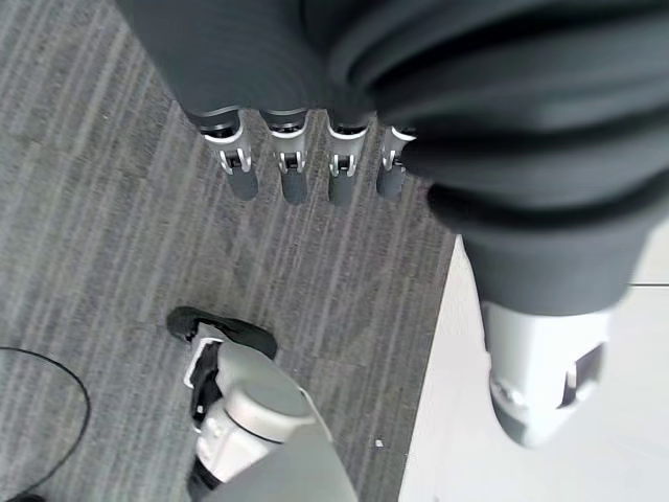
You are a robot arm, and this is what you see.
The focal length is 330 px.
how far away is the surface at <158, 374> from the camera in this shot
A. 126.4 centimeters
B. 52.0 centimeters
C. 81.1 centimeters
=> B
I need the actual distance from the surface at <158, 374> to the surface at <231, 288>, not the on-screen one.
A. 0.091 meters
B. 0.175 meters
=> B
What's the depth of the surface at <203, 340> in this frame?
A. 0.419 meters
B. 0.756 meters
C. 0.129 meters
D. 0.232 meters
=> A
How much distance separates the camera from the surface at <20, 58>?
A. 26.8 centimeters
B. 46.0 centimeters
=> B
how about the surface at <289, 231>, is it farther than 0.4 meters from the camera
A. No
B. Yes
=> B
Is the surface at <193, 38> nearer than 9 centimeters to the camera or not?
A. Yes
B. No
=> A
